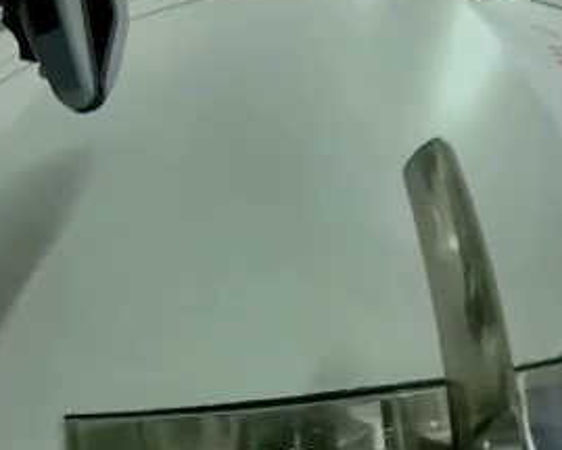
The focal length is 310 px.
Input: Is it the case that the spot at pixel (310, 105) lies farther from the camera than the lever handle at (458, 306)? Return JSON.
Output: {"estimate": true}
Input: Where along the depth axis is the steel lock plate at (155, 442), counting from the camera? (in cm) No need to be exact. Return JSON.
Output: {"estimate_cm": 13}
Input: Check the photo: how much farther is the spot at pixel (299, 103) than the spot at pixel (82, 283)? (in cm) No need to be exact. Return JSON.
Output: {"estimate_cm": 6}
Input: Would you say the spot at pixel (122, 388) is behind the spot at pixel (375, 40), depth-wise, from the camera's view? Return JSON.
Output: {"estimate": false}
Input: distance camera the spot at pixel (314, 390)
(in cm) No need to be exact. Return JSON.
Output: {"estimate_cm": 14}
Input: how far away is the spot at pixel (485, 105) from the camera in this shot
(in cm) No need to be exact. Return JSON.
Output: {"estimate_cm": 23}
